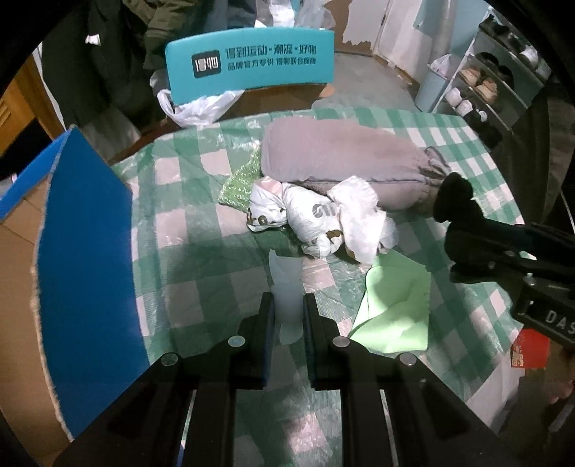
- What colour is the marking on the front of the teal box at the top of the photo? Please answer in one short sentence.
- The marking on the teal box is white.
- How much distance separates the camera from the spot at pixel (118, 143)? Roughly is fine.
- 49 centimetres
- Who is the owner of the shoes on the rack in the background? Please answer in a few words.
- The photo cannot show this.
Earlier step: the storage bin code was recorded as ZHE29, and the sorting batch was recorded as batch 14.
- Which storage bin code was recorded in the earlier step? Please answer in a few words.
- Storage bin code ZHE29.
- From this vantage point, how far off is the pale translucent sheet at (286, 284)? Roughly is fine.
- 12 centimetres
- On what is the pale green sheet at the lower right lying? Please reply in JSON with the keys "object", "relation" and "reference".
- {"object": "pale green sheet", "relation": "on", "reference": "tablecloth"}
